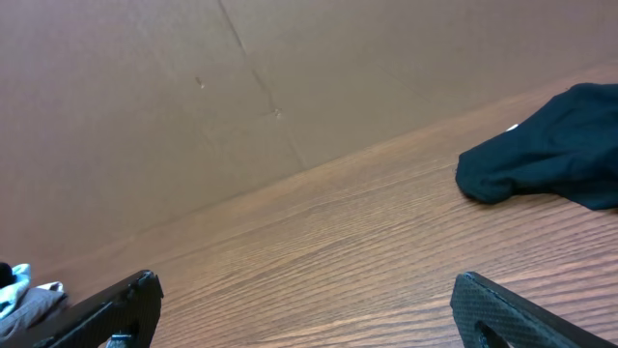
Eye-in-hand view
How far ahead of the fingertips is the black fabric near (570, 165), measured along the gripper's pointing direction? (in centimeters)
20.1
How far to the side of the end effector does the black fabric near (570, 165) lie? (in centimeters) Count left as positive.
-24.9
